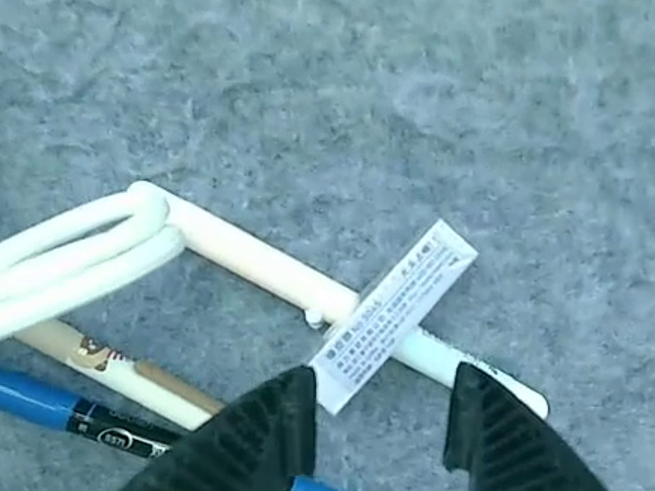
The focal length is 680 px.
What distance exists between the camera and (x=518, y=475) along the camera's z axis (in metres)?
0.097

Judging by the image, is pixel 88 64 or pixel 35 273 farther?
pixel 88 64

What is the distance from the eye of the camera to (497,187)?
19.5 cm

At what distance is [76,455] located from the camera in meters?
0.242

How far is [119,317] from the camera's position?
22.2cm

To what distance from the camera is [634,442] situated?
21.5cm

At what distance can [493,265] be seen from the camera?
0.665 feet

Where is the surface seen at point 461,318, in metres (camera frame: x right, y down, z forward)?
(0.042, 0.023, 0.209)

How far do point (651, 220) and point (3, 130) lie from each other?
191mm

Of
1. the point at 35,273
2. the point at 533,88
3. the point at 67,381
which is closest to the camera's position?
the point at 35,273

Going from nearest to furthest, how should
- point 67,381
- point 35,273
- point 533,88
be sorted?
point 35,273 < point 533,88 < point 67,381

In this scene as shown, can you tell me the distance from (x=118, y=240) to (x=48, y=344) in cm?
9.3

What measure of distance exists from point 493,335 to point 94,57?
143 mm

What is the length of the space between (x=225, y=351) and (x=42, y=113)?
8.9 centimetres

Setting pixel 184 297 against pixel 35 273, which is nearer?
pixel 35 273

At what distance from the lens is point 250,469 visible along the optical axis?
3.98 inches

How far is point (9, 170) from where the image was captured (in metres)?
0.211

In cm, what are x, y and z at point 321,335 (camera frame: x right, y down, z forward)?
(-0.2, 2.8, 21.5)

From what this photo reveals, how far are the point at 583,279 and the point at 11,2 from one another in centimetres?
18.1

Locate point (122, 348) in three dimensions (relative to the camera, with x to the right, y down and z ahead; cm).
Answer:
(-6.6, 3.4, 22.5)

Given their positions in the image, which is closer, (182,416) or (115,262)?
(115,262)

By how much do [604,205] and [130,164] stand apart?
13.9 centimetres

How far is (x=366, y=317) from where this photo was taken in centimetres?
18.6
